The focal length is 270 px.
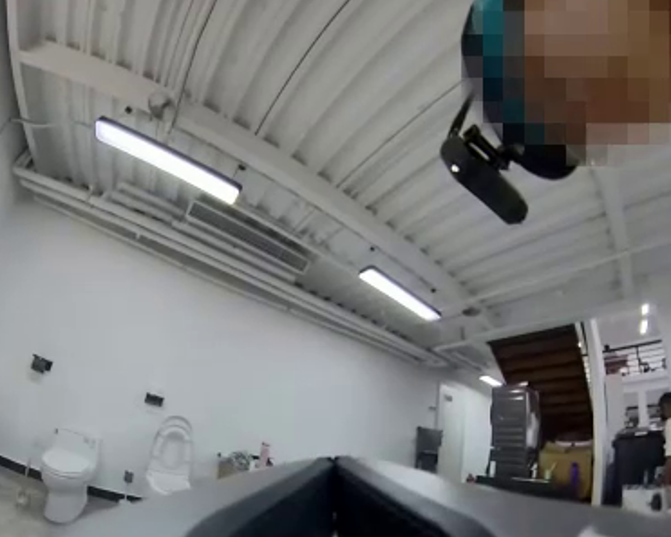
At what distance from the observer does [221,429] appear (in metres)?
2.292

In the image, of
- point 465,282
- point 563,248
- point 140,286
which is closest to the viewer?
point 563,248

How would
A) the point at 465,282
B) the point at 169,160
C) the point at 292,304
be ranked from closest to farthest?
the point at 169,160
the point at 465,282
the point at 292,304

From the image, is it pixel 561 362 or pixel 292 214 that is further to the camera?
pixel 561 362

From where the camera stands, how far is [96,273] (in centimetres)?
219.9

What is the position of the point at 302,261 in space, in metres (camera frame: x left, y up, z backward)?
(0.323, 0.076, -2.731)

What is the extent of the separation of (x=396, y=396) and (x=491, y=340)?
1.694 metres

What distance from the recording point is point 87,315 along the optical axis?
2.009 metres

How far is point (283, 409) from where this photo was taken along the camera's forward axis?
108.48 inches

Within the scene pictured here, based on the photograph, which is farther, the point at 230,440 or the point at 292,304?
the point at 292,304

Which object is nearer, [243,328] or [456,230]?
[456,230]

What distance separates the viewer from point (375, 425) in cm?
340.8

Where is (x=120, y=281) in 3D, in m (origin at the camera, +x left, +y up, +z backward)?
(2.134, -0.037, -2.319)

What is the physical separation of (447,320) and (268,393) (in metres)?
2.594

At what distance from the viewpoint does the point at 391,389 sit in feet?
12.680

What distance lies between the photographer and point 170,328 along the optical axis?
2438 millimetres

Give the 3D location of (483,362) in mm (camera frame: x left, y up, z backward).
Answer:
(-2707, -1614, -4340)

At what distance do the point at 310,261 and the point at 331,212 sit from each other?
971 mm

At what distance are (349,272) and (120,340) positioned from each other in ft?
7.675

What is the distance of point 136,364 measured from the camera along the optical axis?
2.111 meters

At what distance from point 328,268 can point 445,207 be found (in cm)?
147.7

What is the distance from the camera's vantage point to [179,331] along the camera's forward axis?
2.482m

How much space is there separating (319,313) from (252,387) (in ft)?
3.768
